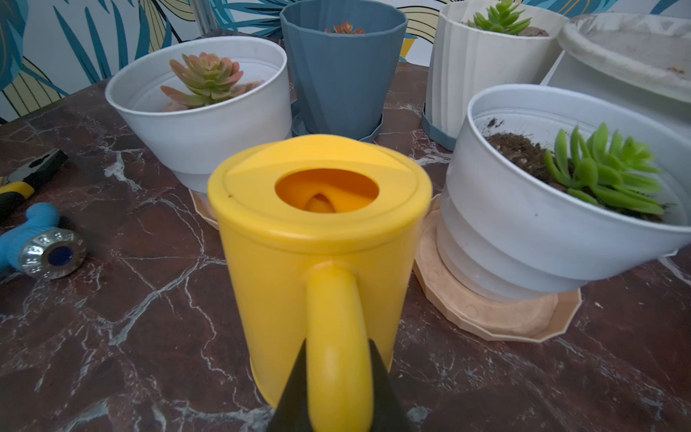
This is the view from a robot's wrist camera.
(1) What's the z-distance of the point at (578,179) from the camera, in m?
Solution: Somewhere near 0.141 m.
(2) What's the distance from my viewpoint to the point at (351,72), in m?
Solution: It's about 0.243 m away.
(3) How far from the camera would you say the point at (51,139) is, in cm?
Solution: Roughly 32.5 cm from the viewpoint.
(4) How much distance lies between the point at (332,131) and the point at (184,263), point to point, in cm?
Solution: Estimated: 20.7 cm.
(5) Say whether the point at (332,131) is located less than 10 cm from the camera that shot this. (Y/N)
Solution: N
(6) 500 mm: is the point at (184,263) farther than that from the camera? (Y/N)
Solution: N
